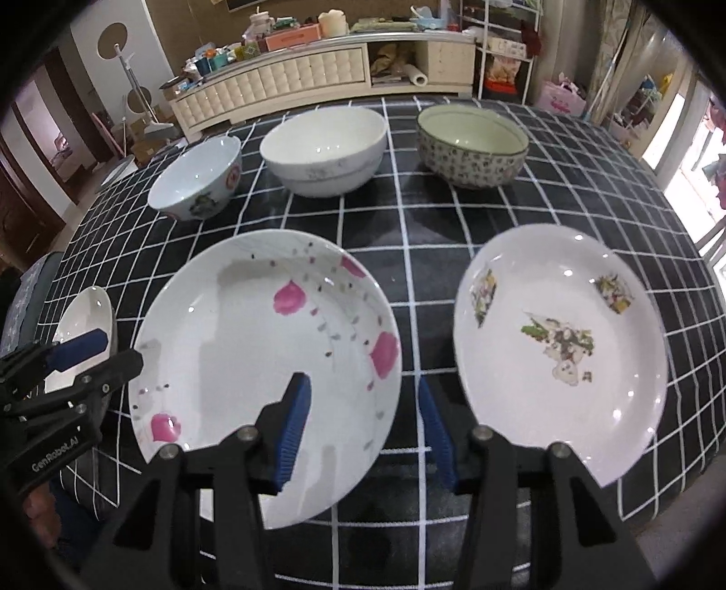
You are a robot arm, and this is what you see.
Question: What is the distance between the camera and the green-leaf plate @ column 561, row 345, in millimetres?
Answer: 154

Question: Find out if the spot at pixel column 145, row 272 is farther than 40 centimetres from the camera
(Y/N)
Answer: N

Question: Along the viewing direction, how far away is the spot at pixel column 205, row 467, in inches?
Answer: 2.4

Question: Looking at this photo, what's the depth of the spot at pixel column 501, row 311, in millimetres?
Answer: 168

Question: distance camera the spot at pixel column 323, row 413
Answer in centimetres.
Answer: 15.6

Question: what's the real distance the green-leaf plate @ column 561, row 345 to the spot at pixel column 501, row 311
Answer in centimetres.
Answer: 5.2

